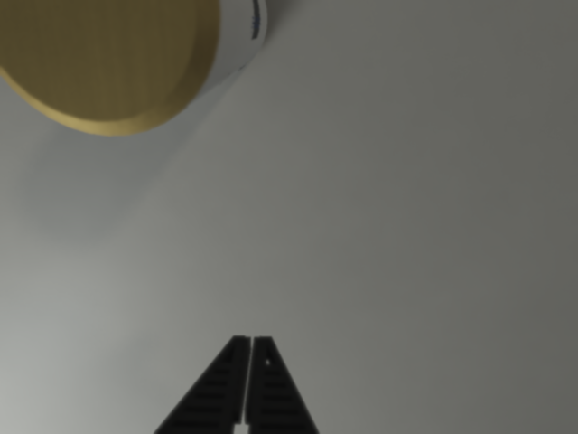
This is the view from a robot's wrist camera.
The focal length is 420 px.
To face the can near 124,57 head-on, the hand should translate 2.3 cm to the left and 7.7 cm up.
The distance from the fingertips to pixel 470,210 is 17.1 cm.
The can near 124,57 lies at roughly 8.7 cm from the camera.
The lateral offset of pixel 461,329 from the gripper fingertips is 12.2 cm to the right.
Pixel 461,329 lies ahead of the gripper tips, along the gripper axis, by 12.7 cm.
